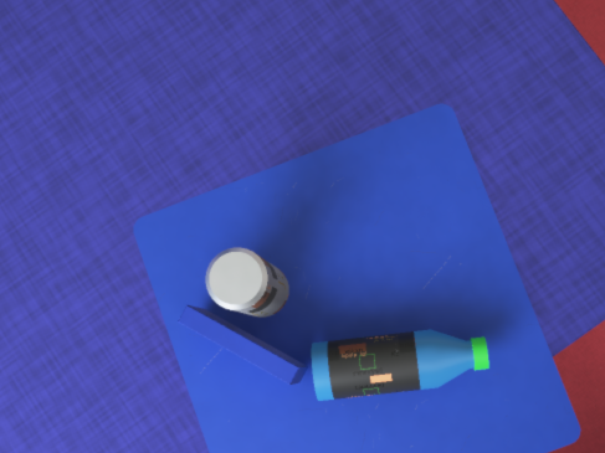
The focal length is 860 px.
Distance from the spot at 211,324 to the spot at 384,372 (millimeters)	164
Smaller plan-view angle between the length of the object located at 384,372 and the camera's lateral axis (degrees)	6
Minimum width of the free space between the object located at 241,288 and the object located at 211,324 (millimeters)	17
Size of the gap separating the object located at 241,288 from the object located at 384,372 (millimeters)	48
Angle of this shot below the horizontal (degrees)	79
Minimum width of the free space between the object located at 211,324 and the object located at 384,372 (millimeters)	10
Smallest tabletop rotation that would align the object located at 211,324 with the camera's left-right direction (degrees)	29
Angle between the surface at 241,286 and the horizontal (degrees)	0
